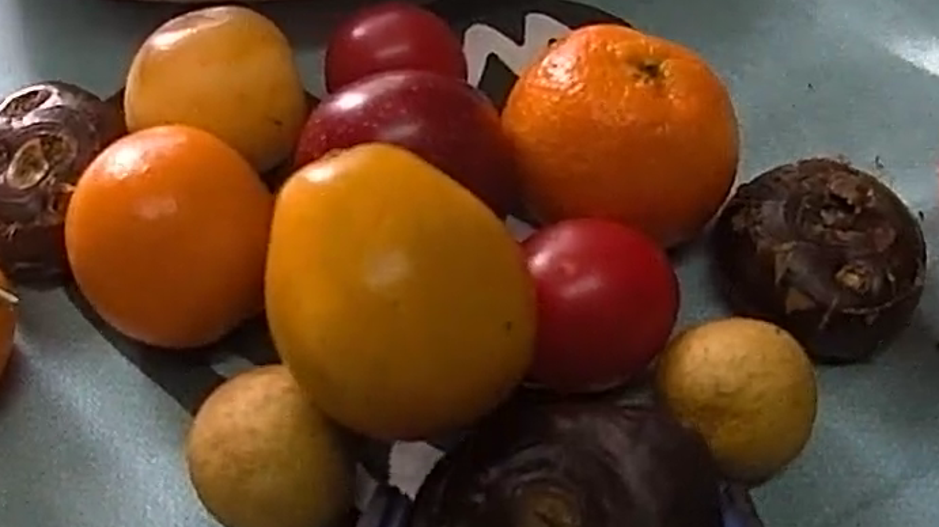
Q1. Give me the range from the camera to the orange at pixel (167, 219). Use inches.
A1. approximately 4.9 in

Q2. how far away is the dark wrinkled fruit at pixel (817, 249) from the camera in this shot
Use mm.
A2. approximately 147 mm

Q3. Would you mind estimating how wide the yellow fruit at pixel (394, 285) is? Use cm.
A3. approximately 3.4 cm

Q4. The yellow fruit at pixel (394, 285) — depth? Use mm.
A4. approximately 102 mm

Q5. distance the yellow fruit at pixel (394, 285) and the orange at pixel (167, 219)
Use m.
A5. approximately 0.049 m

